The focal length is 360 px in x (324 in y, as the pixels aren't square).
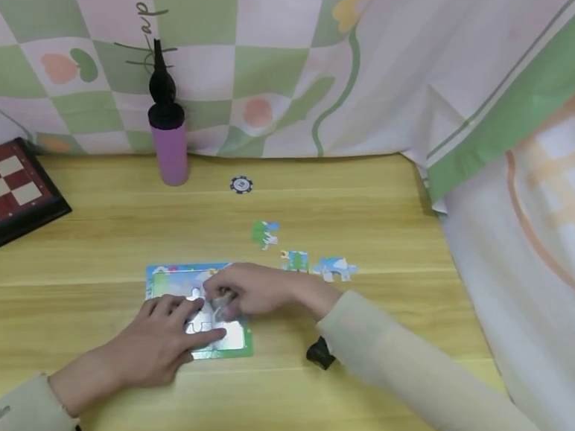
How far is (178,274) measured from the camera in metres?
0.515

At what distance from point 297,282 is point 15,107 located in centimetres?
47.5

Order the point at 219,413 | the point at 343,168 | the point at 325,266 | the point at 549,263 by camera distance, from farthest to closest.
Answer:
the point at 343,168, the point at 325,266, the point at 549,263, the point at 219,413

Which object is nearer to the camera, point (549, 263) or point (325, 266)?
point (549, 263)

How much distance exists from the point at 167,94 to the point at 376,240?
40.5 cm

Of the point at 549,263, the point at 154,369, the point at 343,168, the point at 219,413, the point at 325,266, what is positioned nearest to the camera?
the point at 154,369

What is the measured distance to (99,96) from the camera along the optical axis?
0.461 m

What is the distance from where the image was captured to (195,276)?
1.705 feet

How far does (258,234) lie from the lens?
57.9 centimetres

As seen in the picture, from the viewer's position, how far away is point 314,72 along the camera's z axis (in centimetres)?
46.6

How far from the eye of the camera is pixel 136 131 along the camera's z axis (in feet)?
1.788

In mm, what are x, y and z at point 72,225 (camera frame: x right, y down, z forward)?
(-346, 18, 522)

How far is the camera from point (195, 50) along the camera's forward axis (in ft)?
1.314

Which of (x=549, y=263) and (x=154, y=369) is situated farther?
(x=549, y=263)

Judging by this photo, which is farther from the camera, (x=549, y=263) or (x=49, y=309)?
(x=549, y=263)

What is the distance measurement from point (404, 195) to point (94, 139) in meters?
0.540

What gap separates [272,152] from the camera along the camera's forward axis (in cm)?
62.9

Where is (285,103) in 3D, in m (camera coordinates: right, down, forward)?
(-0.004, -0.172, 0.505)

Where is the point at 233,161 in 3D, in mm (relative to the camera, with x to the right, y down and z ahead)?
(-99, -110, 646)

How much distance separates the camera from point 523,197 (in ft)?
1.710

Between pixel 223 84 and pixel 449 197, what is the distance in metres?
0.416

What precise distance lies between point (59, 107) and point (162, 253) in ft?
0.919

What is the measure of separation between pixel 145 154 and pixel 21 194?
0.223 meters
